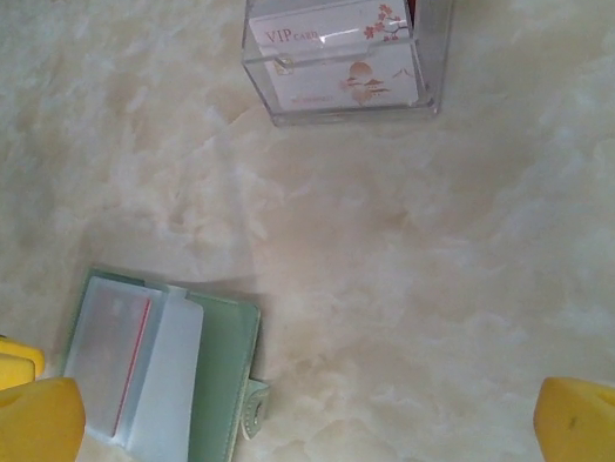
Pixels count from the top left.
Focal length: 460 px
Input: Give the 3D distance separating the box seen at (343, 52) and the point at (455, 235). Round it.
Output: ~11 centimetres.
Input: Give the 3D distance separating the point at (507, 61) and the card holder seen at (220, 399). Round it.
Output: ~23 centimetres.
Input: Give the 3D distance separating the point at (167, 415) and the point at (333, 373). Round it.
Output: ~10 centimetres.
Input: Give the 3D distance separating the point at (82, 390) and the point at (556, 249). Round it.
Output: ~29 centimetres.
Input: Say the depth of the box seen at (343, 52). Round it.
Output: ~24 centimetres.
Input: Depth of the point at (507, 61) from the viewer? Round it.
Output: ~24 centimetres.
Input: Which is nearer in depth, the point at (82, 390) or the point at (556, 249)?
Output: The point at (556, 249).
